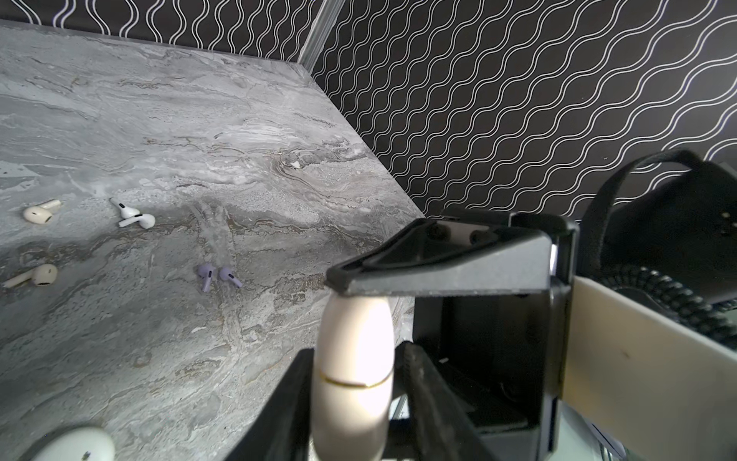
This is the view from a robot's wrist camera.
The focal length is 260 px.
**Question:** If a perception system reported the lilac earbud near column 226, row 274's side relative to the gripper in the camera view without error, which side would it report, right or left?
**Answer:** left

**Question:** Which side edge of the frame is the white earbud near column 144, row 219 farthest from: left or right?
**Answer:** right

